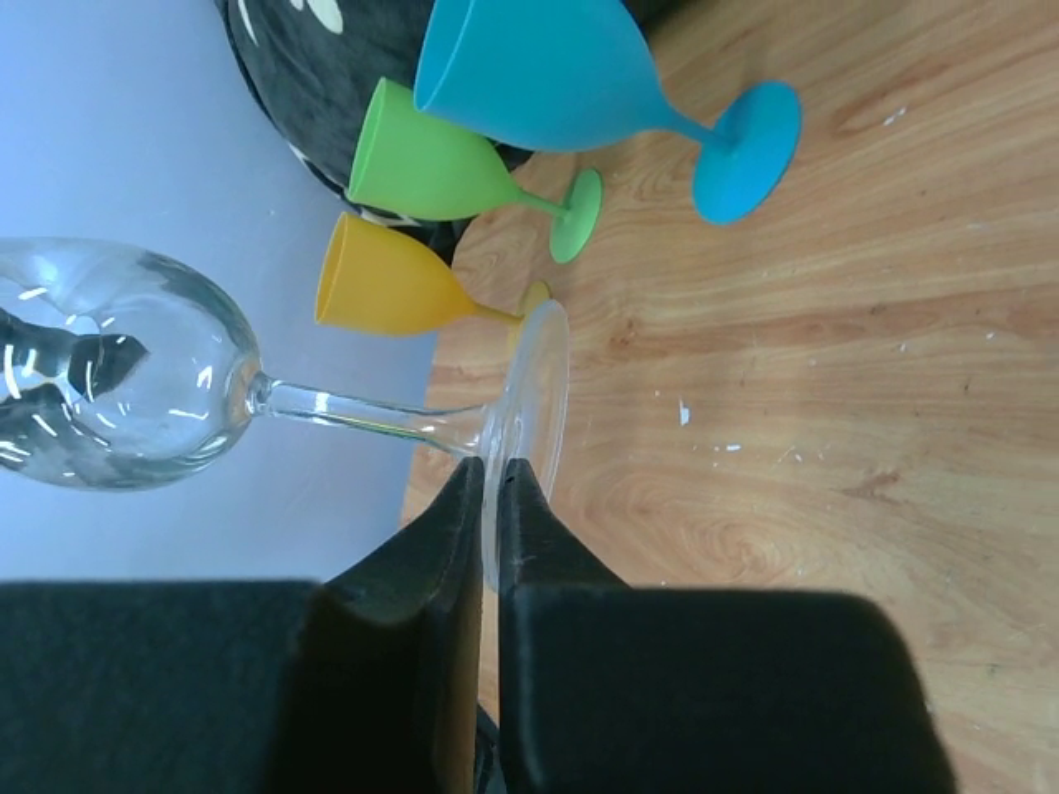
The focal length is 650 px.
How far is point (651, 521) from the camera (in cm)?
34.0
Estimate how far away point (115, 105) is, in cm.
67.8
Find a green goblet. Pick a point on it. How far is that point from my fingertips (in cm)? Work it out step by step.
Where the fingertips would meet: at (496, 477), depth ≈ 14.9 cm
Green goblet: at (421, 166), depth ≈ 41.5 cm
Forward = object depth - fingertip depth = 41.5 - 14.9 = 26.6 cm
Right of the fingertips ≈ -6.1 cm
Down from the fingertips ≈ -16.6 cm
Distance = √(forward² + right² + down²) = √(26.6² + (-6.1)² + (-16.6)²) = 31.9 cm
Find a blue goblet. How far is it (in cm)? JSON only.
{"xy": [546, 75], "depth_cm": 25.6}
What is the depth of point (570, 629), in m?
0.033
